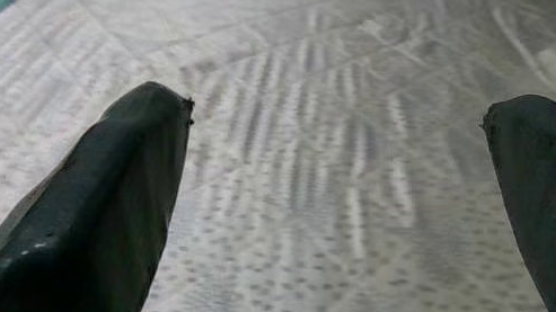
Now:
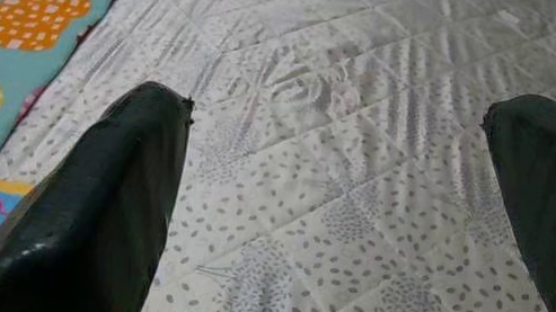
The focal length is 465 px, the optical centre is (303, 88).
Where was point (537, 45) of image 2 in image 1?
[394, 50]
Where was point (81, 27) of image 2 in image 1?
out of view
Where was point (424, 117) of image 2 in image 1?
[266, 124]
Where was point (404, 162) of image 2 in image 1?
[235, 169]
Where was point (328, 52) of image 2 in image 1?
[182, 69]
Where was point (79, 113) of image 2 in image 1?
out of view
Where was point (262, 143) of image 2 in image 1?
hidden
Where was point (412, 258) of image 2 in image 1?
[221, 258]
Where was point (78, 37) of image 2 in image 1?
out of view
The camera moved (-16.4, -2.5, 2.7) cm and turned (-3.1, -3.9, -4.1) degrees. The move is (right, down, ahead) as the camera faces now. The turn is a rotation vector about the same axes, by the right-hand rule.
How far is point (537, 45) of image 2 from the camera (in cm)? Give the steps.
Same point in image 1: (394, 50)
Lens distortion: small
Corrected for the turn = (394, 50) rotated by (3.1, 3.9, 4.1) degrees = (431, 32)
Parallax in x = 431 - 537 = -106 px
Pixels from centre = 431 - 303 = 128 px
Depth = (focal length × move right - pixels from centre × move ahead) / parallax = (465 × (-16.4) - 128 × 2.7) / (-106) = (-7626 - 345.6) / (-106) = -7971.6 / (-106) = 75.2 cm
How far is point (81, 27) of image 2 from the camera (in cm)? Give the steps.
Same point in image 1: out of view, so can't triangulate
Depth by eye ≈ 66.1 cm
